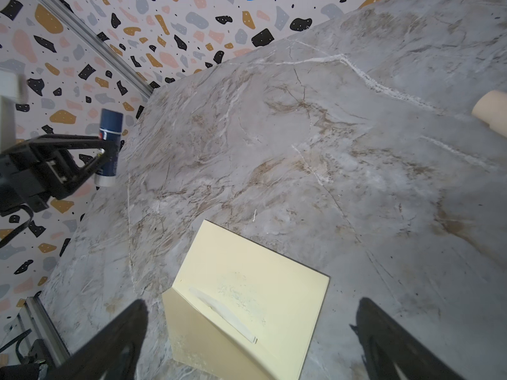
What is the depth gap between the gripper fingertips and the blue glue stick at pixel (112, 119), along the approach direction only in cm? Just the number.
Answer: 23.6
The blue glue stick at pixel (112, 119) — how much sideways and how much up or down to line up in cm? Just the number. Positive means right and down.
Answer: -18.4, -3.5
